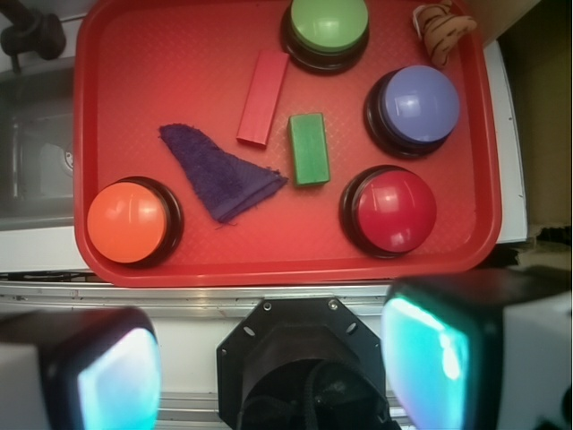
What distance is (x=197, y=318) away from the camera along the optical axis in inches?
11.01

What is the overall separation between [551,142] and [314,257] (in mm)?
277

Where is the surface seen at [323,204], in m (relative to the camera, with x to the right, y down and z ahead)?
(0.049, -0.014, 0.284)

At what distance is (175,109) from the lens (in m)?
0.286

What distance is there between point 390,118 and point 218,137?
0.522ft

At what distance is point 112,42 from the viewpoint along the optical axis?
0.946 feet

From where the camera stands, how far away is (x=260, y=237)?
282 mm

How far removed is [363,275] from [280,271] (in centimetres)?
7.6

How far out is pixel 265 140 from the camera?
0.893ft

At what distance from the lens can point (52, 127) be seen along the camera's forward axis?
0.286 meters

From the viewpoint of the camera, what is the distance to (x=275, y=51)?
0.277 metres

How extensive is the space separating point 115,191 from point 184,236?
0.240 feet

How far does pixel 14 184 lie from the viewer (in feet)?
0.930

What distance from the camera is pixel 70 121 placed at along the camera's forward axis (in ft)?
0.940

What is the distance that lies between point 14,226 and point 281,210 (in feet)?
0.896

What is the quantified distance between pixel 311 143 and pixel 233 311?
17.0cm

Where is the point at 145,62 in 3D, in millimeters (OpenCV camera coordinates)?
(-128, -158, 288)

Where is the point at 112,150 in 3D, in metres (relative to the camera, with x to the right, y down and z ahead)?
(-0.157, -0.067, 0.284)
